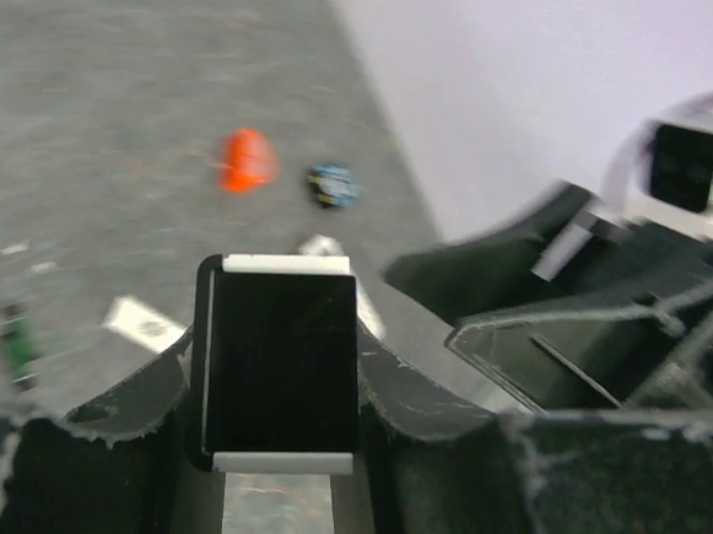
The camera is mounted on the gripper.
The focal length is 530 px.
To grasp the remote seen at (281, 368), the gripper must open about 23 mm.
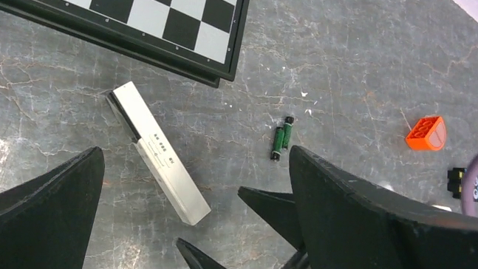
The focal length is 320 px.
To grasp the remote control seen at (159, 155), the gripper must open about 30 mm.
